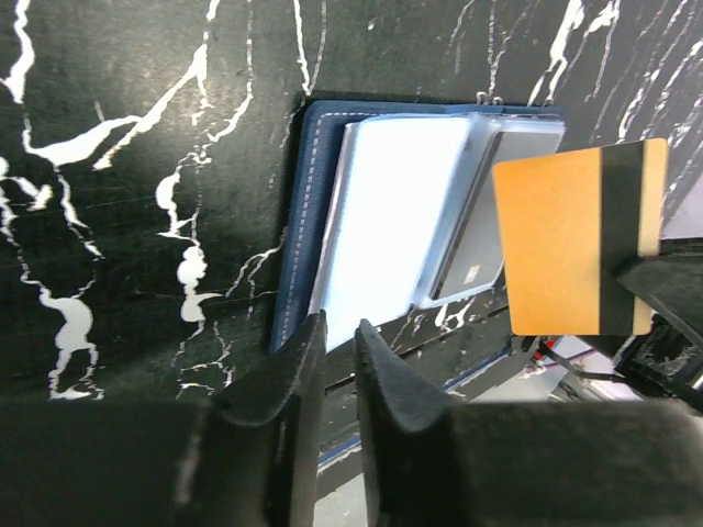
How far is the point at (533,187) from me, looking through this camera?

Looks like 16.5 centimetres.

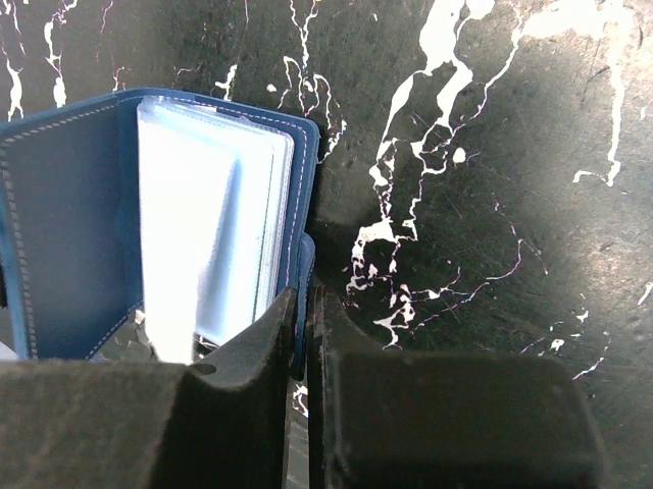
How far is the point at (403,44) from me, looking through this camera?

Looks like 12.5 centimetres.

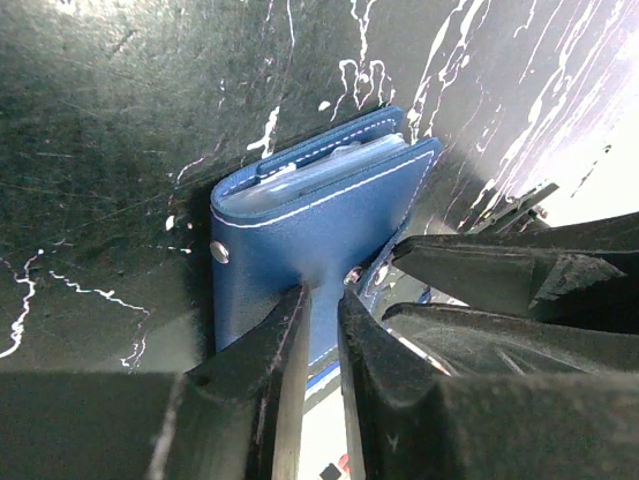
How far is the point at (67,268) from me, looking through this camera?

Looks like 9.5 centimetres.

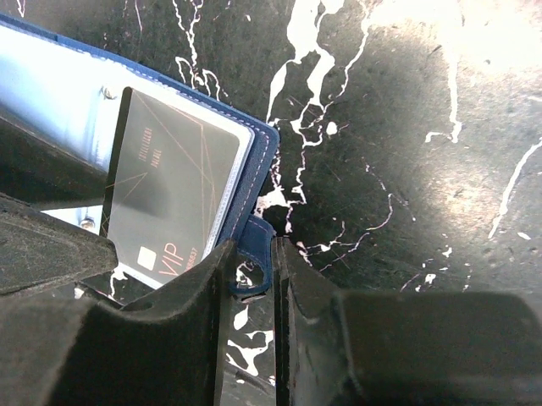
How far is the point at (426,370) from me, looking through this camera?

Looks like 3.0 centimetres.

